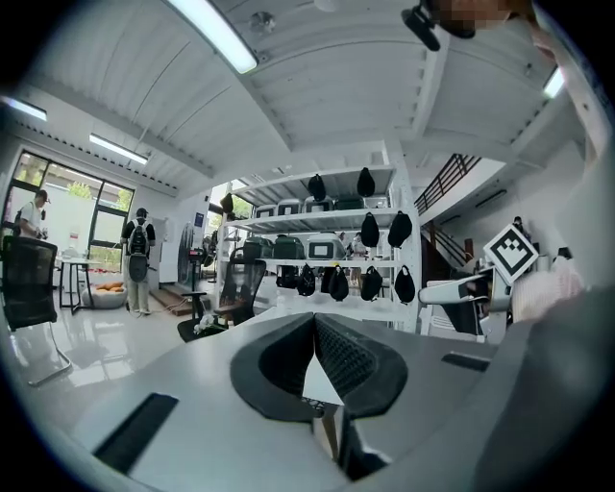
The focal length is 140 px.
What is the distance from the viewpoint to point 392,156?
150.9 centimetres

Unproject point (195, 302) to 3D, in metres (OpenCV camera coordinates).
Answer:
(-1.019, 0.517, 1.042)

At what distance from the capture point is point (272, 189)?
162.8 cm

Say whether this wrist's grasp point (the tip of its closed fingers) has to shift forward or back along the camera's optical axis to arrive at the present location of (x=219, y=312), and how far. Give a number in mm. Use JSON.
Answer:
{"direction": "forward", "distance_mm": 616}

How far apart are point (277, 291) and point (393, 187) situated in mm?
1832

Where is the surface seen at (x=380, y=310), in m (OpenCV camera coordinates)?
(0.571, 0.546, 1.058)

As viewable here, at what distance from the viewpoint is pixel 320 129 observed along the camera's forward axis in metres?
1.769

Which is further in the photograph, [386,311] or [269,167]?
[269,167]

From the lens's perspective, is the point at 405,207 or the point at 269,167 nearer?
the point at 405,207

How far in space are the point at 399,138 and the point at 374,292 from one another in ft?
6.709

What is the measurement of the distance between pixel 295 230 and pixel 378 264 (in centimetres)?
118.5

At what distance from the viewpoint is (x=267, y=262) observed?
1.328 metres

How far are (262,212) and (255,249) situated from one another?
0.442 metres

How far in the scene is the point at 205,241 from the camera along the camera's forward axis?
169.49 inches

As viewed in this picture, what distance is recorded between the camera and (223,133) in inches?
67.55

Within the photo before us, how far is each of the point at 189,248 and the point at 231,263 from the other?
701mm

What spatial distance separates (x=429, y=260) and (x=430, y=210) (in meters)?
1.886

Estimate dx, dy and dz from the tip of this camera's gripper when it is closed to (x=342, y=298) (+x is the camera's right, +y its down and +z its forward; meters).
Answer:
(0.239, 0.361, 0.945)

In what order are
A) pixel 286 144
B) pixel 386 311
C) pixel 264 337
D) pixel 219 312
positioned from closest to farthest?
pixel 264 337 < pixel 219 312 < pixel 386 311 < pixel 286 144

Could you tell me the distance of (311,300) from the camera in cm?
137.0

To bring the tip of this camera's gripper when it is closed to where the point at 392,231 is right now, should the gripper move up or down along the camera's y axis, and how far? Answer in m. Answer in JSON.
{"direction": "up", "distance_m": 0.151}

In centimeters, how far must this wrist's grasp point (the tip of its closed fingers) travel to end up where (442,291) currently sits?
20.2

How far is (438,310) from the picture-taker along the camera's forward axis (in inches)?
31.20

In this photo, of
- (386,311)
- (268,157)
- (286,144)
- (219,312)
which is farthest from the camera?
(268,157)

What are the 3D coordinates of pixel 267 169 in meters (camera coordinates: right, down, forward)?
(-0.730, -1.283, 2.273)

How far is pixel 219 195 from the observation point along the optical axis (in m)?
4.728

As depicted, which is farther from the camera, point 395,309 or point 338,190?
point 338,190
